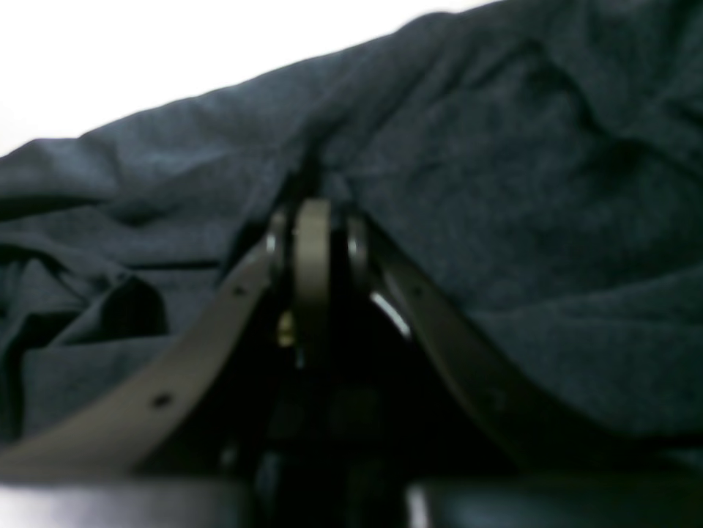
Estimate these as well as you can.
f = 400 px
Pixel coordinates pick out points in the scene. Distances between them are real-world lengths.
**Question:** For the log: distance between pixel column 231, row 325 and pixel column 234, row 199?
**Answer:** 3.4 inches.

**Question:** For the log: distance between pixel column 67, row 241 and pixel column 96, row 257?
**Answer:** 0.8 inches.

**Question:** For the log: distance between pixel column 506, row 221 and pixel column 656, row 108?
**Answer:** 2.1 inches.

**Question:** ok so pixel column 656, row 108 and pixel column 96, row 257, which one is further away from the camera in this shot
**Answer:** Pixel column 96, row 257.

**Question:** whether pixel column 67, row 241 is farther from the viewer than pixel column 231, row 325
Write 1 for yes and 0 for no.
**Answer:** 1

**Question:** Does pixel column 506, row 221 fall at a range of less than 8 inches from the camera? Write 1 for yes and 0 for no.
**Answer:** 1

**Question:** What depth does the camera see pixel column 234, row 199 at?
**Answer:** 5.8 inches.

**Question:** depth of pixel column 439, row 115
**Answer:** 5.3 inches.

